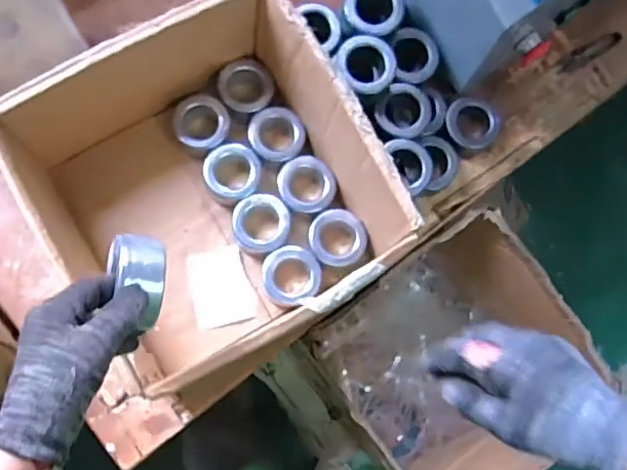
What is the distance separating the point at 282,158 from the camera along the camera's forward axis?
0.70m

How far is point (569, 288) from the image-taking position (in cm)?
150.8

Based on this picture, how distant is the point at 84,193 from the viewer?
0.70 meters

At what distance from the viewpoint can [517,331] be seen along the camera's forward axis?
40.7 cm

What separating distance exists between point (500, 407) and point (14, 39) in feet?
2.12

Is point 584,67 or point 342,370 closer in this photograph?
point 584,67

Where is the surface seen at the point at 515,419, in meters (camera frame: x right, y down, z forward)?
(0.130, 0.121, 0.373)

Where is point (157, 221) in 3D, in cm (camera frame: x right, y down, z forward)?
(-19.6, -1.5, 69.9)

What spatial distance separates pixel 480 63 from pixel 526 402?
42.7 cm

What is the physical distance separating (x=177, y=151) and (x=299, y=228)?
179 millimetres

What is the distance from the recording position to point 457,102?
0.74 meters

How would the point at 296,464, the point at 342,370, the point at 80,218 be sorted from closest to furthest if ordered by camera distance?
the point at 80,218
the point at 342,370
the point at 296,464

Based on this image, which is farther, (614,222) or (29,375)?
(614,222)

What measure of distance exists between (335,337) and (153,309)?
2.061ft

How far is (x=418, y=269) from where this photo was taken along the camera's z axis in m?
0.98

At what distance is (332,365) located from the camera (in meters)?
0.99

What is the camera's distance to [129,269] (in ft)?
1.32

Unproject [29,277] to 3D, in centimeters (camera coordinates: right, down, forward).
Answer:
(-34.4, 5.3, 66.3)

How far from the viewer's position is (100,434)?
2.136ft

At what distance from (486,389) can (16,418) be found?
0.30m

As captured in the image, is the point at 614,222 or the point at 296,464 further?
the point at 614,222

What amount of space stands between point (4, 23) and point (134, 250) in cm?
40.4

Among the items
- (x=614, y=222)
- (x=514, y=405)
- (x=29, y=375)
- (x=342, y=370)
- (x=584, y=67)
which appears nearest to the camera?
(x=29, y=375)
